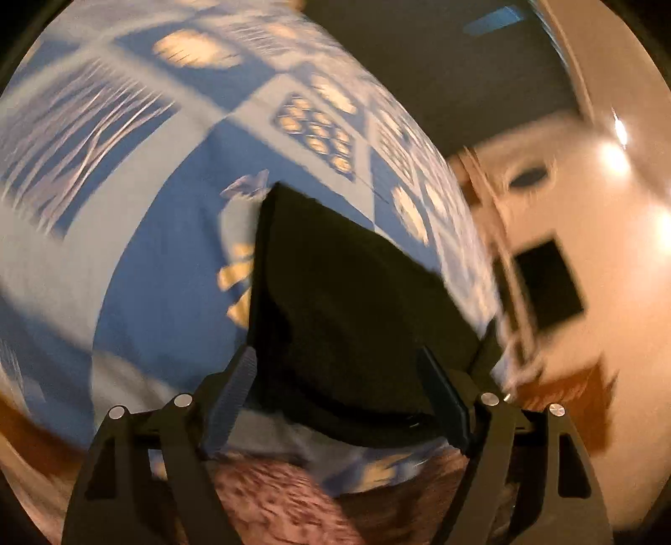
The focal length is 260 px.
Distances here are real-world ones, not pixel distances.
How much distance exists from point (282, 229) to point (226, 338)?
0.092 meters

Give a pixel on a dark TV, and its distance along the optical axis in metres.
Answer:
(550,285), 1.605 metres

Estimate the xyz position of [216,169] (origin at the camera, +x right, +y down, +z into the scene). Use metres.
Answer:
(-0.097, -0.091, 0.180)

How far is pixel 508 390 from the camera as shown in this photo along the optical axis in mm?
756

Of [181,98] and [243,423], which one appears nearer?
[243,423]

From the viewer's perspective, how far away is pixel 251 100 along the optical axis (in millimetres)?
251

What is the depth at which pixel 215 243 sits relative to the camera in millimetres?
160

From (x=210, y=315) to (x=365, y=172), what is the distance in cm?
35.0

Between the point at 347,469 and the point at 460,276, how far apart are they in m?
0.550

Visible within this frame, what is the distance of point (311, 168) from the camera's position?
0.933 feet

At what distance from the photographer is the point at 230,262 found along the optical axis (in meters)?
0.164

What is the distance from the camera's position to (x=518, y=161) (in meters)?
2.497

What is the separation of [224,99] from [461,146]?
11.492 ft

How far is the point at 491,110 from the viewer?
2.248 meters

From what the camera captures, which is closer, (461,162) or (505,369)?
(505,369)

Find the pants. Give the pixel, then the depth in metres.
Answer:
(357, 302), 0.211 metres

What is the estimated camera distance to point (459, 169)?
2.720 m

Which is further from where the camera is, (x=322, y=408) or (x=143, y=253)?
(x=322, y=408)

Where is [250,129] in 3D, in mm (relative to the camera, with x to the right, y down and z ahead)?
(-92, -162, 230)
